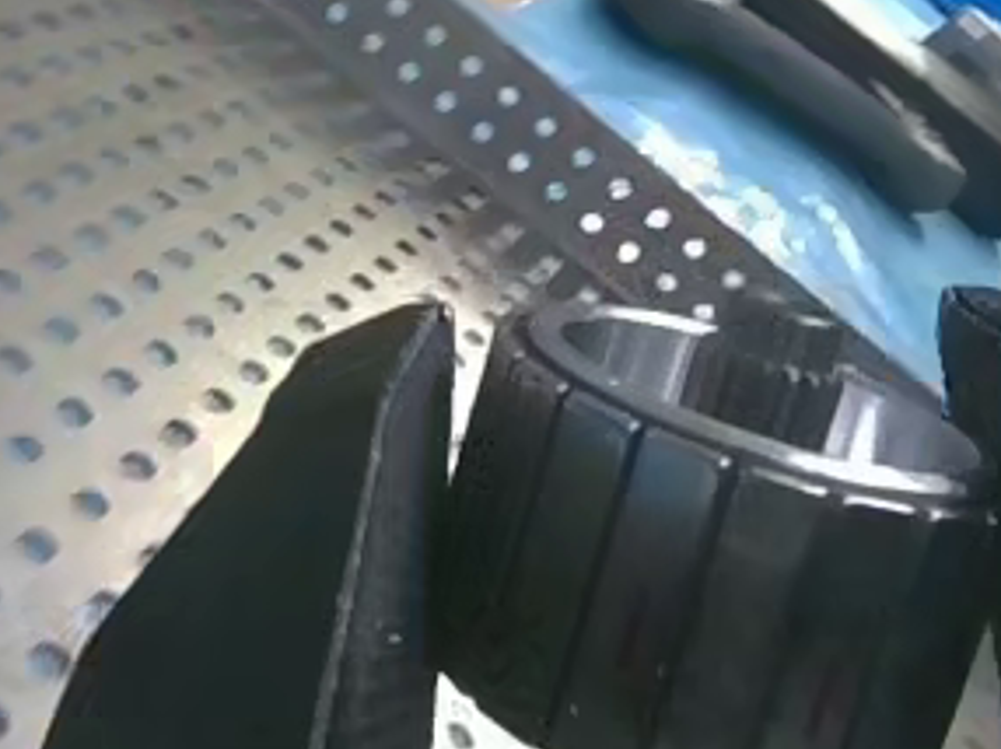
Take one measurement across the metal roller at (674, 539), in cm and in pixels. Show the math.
True size ≈ 3.4 cm
Opposite edges: (456, 476), (980, 629)
Size in pixels = √((980 - 456)² + (629 - 476)²) = 546 px
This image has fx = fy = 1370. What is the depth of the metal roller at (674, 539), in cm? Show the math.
Distance from the camera = focal length × true size / size in pixels = 1370 × 3.4 / 546 = 8.5 cm
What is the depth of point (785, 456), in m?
0.080
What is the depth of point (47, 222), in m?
0.266
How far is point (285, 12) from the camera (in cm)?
41.8
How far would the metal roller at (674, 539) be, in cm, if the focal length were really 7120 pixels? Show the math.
Distance from the camera = focal length × true size / size in pixels = 7120 × 3.4 / 546 = 44.3 cm
